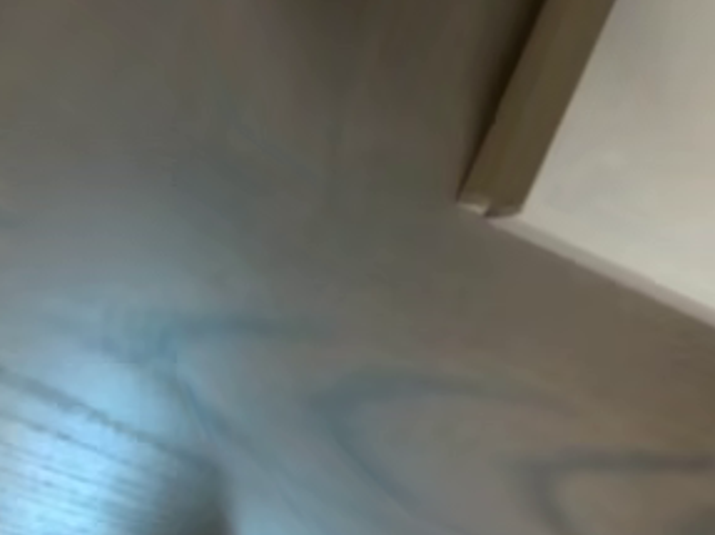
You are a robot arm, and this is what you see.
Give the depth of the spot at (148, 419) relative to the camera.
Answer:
0.380 m from the camera.
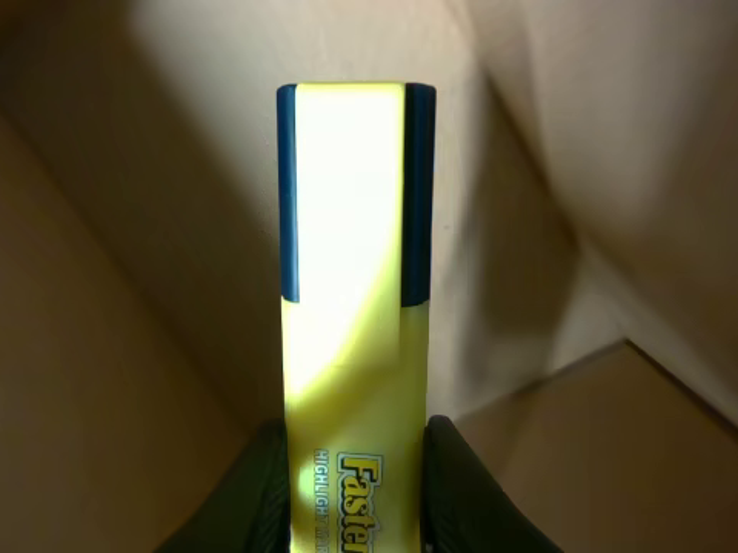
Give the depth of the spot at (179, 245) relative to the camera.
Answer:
0.158 m from the camera.
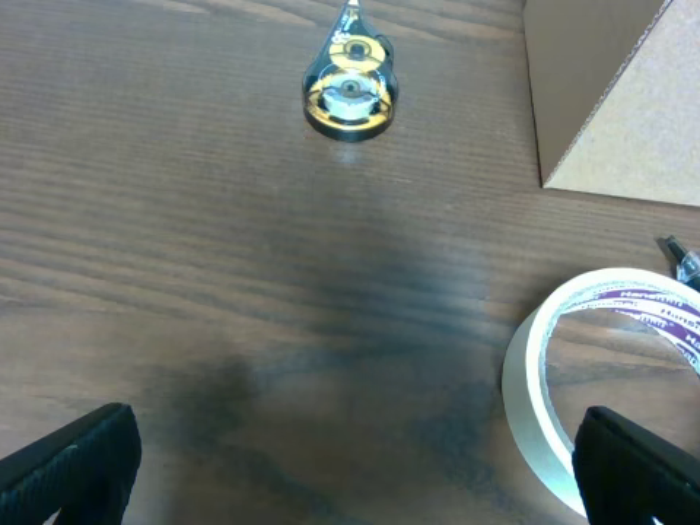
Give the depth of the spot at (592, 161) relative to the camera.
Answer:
0.204 m from the camera.
